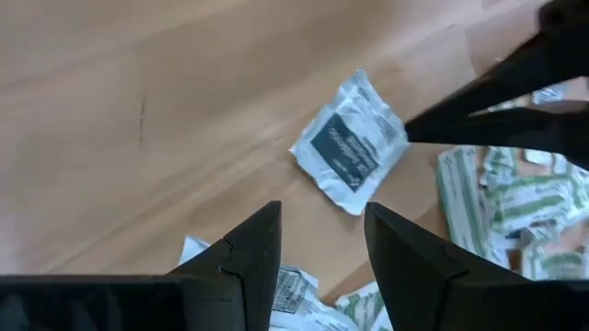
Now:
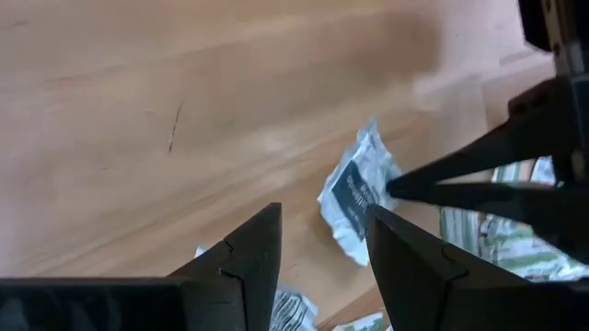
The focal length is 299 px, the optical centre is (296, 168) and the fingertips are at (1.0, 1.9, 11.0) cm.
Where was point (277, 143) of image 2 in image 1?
[252, 122]
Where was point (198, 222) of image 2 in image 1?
[184, 211]
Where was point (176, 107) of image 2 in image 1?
[139, 98]
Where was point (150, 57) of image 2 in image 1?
[102, 50]
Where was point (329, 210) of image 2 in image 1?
[309, 161]
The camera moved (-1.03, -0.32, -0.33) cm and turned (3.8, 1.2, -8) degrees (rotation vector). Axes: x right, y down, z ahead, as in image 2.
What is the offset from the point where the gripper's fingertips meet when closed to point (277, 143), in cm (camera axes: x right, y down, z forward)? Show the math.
Match in image 1: (252, 122)
Lens distortion: small
Corrected for the turn = (252, 122) rotated by (-3.8, -1.2, 8) degrees = (251, 136)
Shift in x = 251 - 277 = -26 px
Pixels from centre = 251 - 296 = -45 px
Depth = (focal length * move right - pixels from centre * move ahead) / shift = (299 * (-1.03) - (-45) * (-0.33)) / (-26) = (-307.97 - 14.85) / (-26) = -322.82 / (-26) = 12.4 cm
Right of the camera = (x - centre x) * depth / focal length = (277 - 296) * 12.4 / 299 = -0.8 cm
Down from the camera = (y - centre y) * depth / focal length = (143 - 168) * 12.4 / 299 = -1.0 cm
Offset = (right, down, depth) - fingertips = (-0.8, -1.0, 12.4) - (1.0, 1.9, 11.0) = (-1.8, -2.9, 1.4) cm
Would closing now pinch that exact spot? no
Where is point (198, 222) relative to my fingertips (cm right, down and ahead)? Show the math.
Match in image 1: (184, 211)
Lens distortion: small
Corrected for the turn = (184, 211) rotated by (-3.8, -1.2, 8) degrees = (169, 215)
Shift in x = 169 - 198 = -29 px
Pixels from centre = 169 - 296 = -127 px
Depth = (focal length * move right - pixels from centre * move ahead) / shift = (299 * (-1.03) - (-127) * (-0.33)) / (-29) = (-307.97 - 41.91) / (-29) = -349.88 / (-29) = 12.1 cm
Right of the camera = (x - centre x) * depth / focal length = (198 - 296) * 12.1 / 299 = -4.0 cm
Down from the camera = (y - centre y) * depth / focal length = (222 - 168) * 12.1 / 299 = 2.2 cm
Offset = (right, down, depth) - fingertips = (-4.0, 2.2, 12.1) - (1.0, 1.9, 11.0) = (-5.0, 0.3, 1.1) cm
Would closing now pinch that exact spot? maybe
